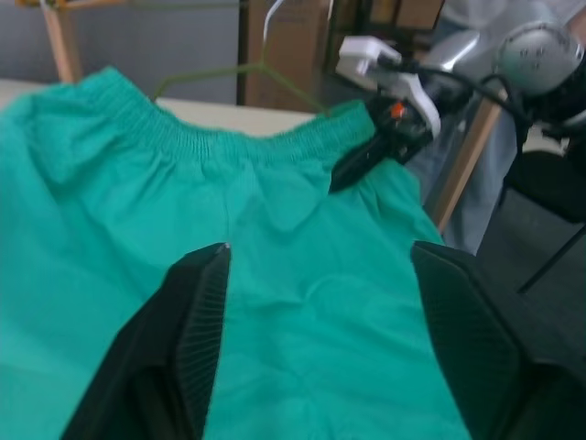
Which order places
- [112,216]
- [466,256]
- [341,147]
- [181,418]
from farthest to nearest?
[341,147]
[112,216]
[466,256]
[181,418]

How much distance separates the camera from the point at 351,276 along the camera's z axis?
0.983 feet

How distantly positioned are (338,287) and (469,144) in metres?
0.743

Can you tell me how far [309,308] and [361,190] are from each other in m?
0.127

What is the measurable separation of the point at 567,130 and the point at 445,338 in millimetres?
352

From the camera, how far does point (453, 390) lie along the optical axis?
81 mm

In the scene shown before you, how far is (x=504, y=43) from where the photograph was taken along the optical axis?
0.316 m

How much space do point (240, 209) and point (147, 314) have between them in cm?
21.1

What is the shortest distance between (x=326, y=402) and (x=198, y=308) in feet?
0.556

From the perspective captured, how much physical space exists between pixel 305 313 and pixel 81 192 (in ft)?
0.578

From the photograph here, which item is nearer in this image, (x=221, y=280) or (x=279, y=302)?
(x=221, y=280)

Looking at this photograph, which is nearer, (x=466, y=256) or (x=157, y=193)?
(x=466, y=256)

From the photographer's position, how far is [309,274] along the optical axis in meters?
0.289

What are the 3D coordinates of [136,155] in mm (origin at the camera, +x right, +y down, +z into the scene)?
(-118, -50, 273)

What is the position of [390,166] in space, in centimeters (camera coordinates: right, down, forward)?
(9.1, -5.1, 33.6)

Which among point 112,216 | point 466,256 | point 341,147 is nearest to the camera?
point 466,256

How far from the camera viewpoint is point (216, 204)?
275mm

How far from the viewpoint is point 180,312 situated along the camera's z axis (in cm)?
6.7

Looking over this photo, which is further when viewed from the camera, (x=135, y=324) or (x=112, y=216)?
(x=112, y=216)

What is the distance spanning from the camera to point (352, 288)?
288 mm

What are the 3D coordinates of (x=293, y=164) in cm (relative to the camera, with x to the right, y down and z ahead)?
(0.1, -5.2, 32.9)

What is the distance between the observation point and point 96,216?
238mm

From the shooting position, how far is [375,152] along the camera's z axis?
0.321m
